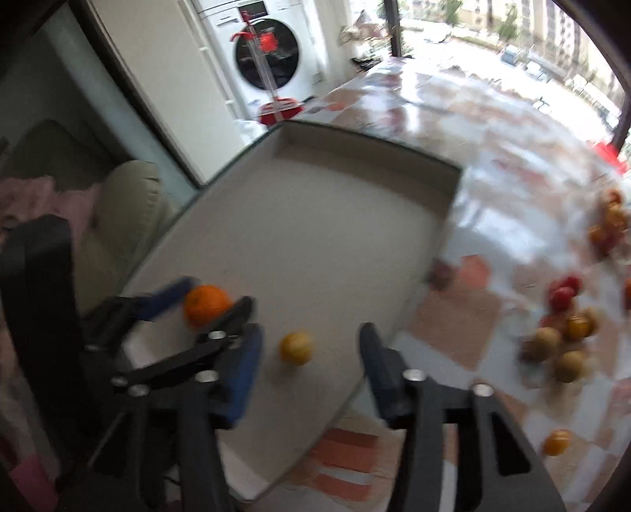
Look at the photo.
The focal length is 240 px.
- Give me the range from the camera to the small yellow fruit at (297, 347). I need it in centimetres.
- 13.9 cm
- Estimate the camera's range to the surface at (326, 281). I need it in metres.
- 0.178 m
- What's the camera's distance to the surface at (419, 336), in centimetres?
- 14.8 cm
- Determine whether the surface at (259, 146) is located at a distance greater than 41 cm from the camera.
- no
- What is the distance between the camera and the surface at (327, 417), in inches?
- 5.3 in
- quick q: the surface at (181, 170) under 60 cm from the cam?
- no
